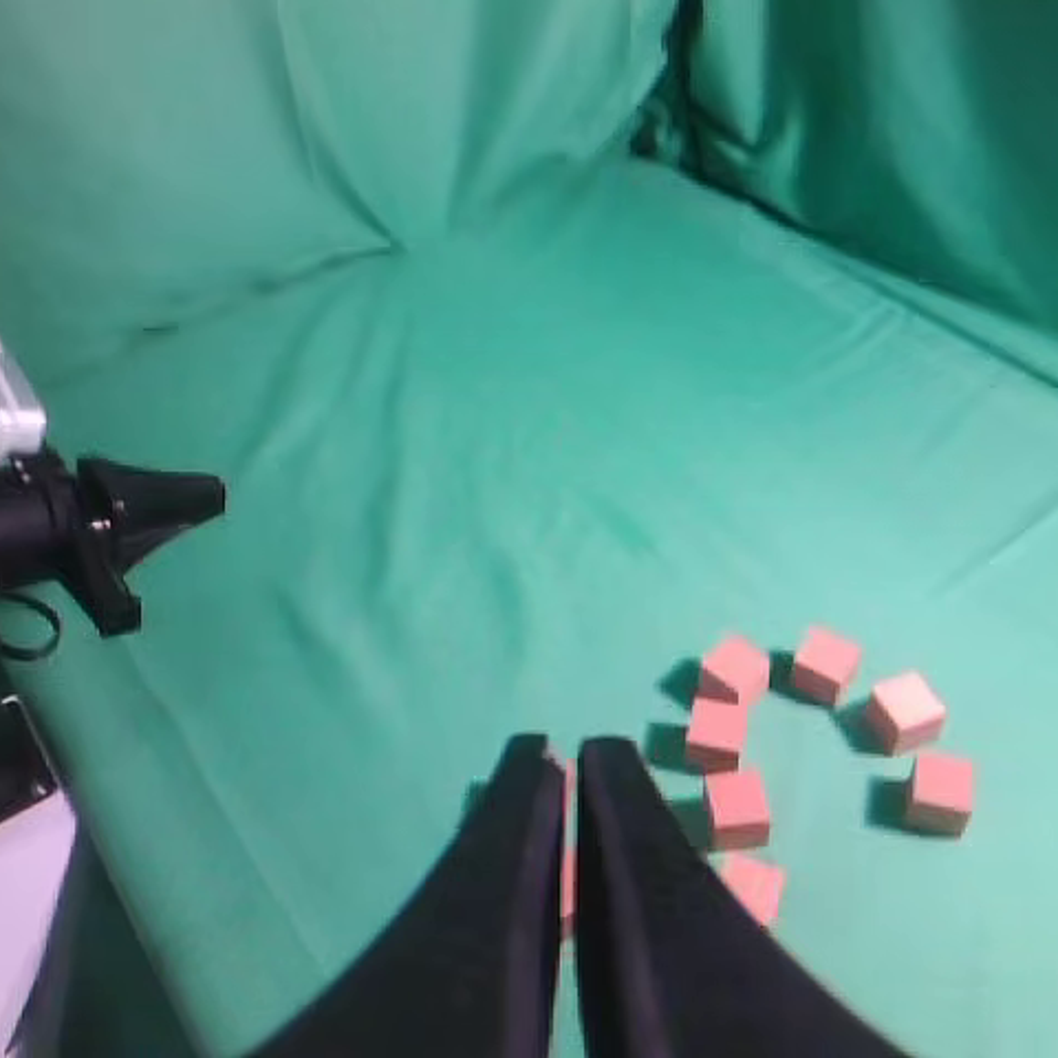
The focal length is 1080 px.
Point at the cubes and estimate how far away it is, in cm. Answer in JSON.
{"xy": [737, 805], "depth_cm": 56.3}
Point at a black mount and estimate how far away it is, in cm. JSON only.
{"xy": [27, 521], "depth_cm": 53.2}
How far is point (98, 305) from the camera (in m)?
0.899
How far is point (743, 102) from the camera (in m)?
1.010
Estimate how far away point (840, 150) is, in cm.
95.6
